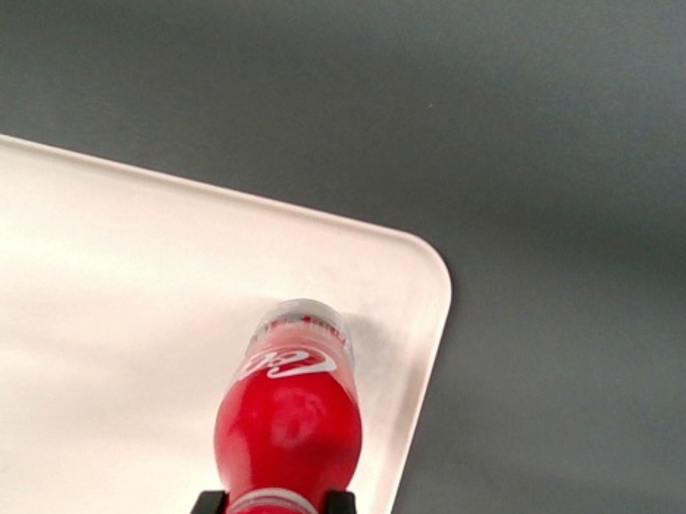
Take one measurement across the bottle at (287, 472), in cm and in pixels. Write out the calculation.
Real span ≈ 3.9 cm
Edges: (218, 470), (353, 475)
Apparent span = √((353 − 218)² + (475 − 470)²) = 135 px
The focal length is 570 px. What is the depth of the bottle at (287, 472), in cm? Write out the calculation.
Distance from the camera = focal length × real span ÷ apparent span = 570 × 3.9 ÷ 135 = 16.5 cm
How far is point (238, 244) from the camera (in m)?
0.33
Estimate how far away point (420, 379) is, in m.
0.33
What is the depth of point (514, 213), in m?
0.32
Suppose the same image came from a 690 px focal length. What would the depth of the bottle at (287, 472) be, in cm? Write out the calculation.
Distance from the camera = focal length × real span ÷ apparent span = 690 × 3.9 ÷ 135 = 19.9 cm
